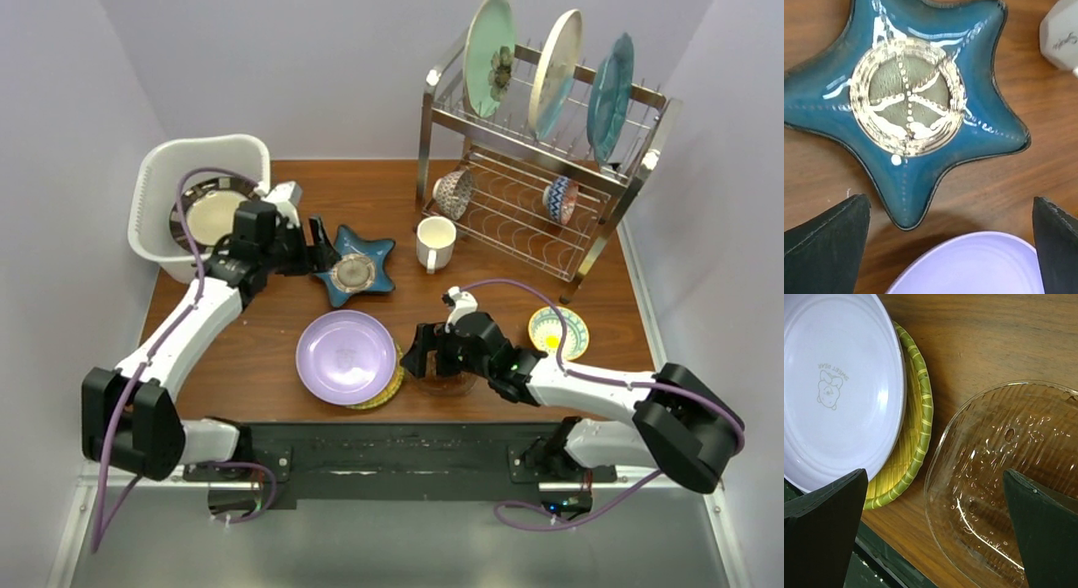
Query: Robot, is the blue star-shaped dish at x=906, y=100 under 0.4 meters from your finger tips?
Result: yep
